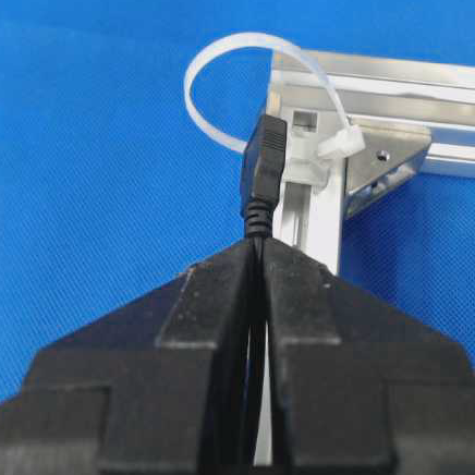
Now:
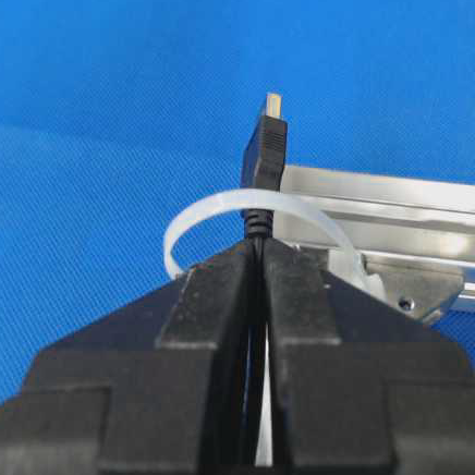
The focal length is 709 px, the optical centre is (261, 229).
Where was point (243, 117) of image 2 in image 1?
[246, 17]
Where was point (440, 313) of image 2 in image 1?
[412, 171]
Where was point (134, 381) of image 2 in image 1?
on the gripper
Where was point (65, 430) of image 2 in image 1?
on the gripper
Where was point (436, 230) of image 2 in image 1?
[409, 98]
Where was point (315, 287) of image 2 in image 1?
on the gripper
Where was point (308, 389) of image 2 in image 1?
on the gripper
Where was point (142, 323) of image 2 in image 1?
on the gripper
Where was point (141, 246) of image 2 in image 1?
[160, 123]
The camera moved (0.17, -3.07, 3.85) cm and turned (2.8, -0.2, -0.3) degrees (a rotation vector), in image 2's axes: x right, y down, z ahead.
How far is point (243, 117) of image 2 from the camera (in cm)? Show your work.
In image 1: (246, 17)
Lens distortion: small
Without the rotation = (246, 17) rotated by (-2.8, 0.2, 0.3) degrees = (250, 54)
Parallax in y = 54 - 117 = -63 px
Pixels from centre = 54 - 229 = -175 px
Depth = (focal length · move down - pixels from centre · move ahead) / parallax = (709 · (-3.07) - (-175) · 3.85) / (-63) = (-2176.63 - (-673.75)) / (-63) = -1502.88 / (-63) = 23.9 cm
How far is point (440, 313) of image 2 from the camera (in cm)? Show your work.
In image 1: (412, 171)
Lens distortion: small
Without the rotation = (412, 171) rotated by (-2.8, 0.2, 0.3) degrees = (414, 207)
Parallax in y = 207 - 313 = -106 px
Pixels from centre = 207 - 229 = -22 px
Depth = (focal length · move down - pixels from centre · move ahead) / parallax = (709 · (-3.07) - (-22) · 3.85) / (-106) = (-2176.63 - (-84.7)) / (-106) = -2091.93 / (-106) = 19.7 cm
